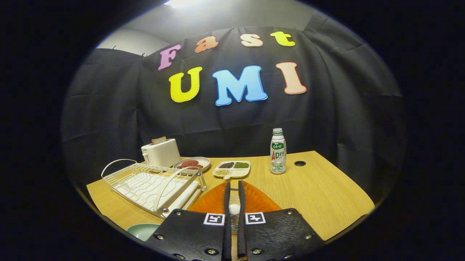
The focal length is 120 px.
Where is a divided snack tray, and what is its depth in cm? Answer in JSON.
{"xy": [238, 172], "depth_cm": 45.5}
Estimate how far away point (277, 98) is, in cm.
67.3
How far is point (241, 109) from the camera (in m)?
0.718
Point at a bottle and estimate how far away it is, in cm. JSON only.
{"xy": [278, 142], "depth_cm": 39.4}
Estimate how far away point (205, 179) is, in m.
0.435
